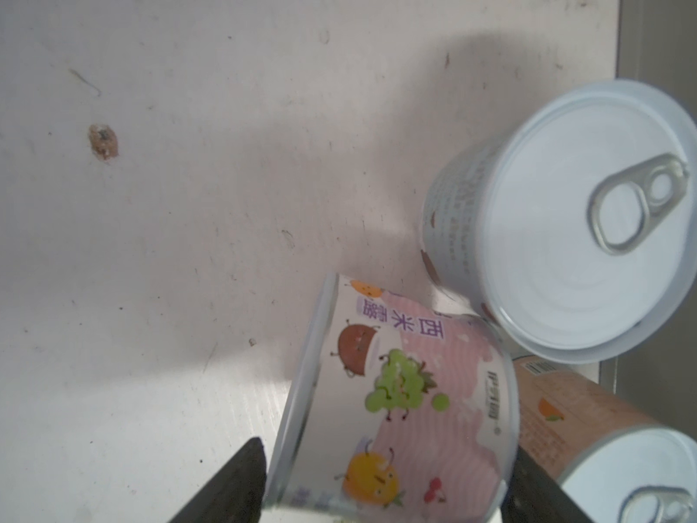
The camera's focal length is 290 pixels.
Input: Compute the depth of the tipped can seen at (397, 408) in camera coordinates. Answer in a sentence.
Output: The tipped can seen at (397, 408) sits about 2.6 in away.
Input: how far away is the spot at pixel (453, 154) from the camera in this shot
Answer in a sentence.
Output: That's 5.2 in.
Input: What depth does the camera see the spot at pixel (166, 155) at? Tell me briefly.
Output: 5.0 in.
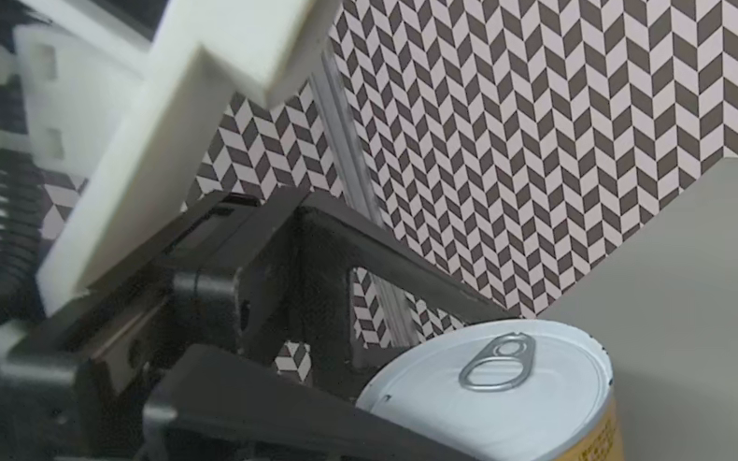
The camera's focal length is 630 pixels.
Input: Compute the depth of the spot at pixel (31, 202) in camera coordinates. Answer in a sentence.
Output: The spot at pixel (31, 202) sits about 6.3 in away.
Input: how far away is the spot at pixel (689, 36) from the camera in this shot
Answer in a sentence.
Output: That's 22.0 in.
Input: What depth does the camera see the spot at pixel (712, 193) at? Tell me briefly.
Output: 15.6 in.
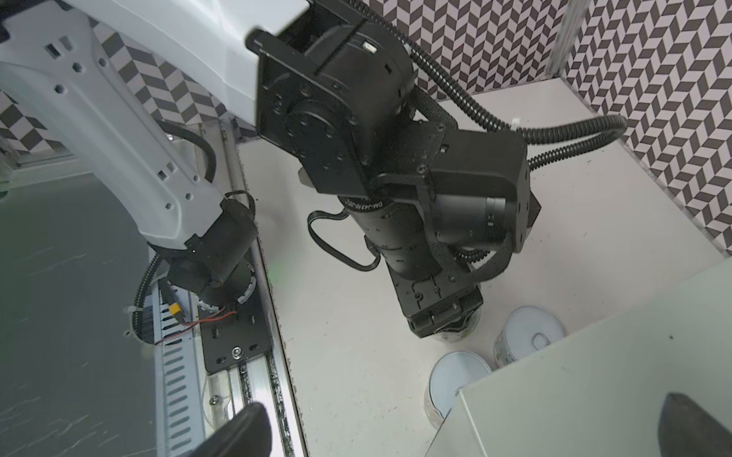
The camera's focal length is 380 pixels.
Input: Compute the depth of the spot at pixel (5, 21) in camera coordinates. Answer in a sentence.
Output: The spot at pixel (5, 21) sits about 11.1 in away.
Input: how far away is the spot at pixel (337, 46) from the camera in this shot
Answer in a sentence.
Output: That's 7.8 in.
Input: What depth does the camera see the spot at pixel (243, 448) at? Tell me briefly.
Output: 3.8 in.
